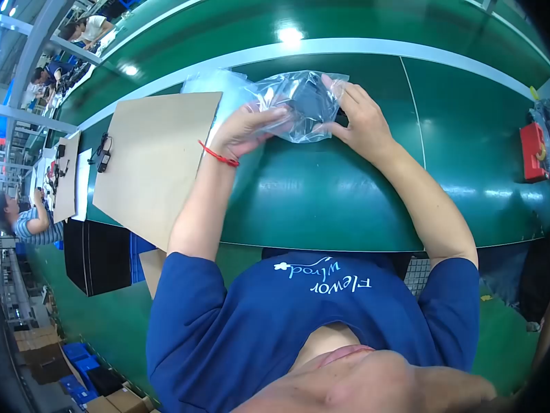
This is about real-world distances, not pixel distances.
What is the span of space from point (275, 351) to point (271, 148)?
33.3 cm

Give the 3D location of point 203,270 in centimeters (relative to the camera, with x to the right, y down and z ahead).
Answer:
(-10.1, 9.2, 28.0)

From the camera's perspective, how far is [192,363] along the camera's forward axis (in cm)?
14.4

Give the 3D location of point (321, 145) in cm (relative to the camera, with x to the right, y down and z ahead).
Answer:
(8.6, -11.0, 36.7)

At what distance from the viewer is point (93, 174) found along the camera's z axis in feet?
1.856

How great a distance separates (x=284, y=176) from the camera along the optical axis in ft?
1.243

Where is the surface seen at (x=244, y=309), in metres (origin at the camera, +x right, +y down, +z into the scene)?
(-0.033, 0.115, 0.215)

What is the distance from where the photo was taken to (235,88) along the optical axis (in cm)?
40.4

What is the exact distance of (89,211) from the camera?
57.4cm

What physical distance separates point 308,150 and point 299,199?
0.300ft

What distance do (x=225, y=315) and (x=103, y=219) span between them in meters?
0.616

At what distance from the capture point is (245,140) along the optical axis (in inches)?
12.40

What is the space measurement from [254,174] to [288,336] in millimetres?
292

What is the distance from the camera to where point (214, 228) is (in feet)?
1.095

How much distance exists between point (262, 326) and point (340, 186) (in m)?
0.253

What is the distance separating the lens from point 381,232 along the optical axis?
0.328 meters

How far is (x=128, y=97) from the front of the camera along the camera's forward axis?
1.705ft
